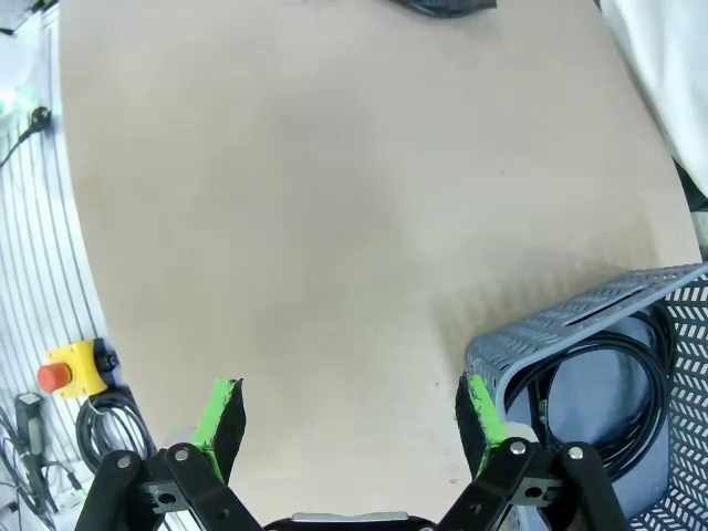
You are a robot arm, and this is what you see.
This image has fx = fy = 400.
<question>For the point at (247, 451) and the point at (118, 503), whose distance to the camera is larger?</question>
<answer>It would be the point at (247, 451).</answer>
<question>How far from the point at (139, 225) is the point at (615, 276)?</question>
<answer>It comes to 44.3 centimeters.</answer>
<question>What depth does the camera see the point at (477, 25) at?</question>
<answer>Roughly 31.6 centimeters from the viewpoint.</answer>
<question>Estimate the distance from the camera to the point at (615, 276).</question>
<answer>It's roughly 31.5 centimeters from the lens.</answer>
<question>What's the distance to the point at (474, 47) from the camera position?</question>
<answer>It's roughly 31.7 centimeters from the lens.</answer>
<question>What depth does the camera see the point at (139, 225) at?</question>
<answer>The depth is 33.5 centimeters.</answer>
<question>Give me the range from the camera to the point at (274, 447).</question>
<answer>Roughly 33.3 centimeters.</answer>
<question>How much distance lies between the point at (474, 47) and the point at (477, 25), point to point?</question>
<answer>Approximately 2.6 centimeters.</answer>
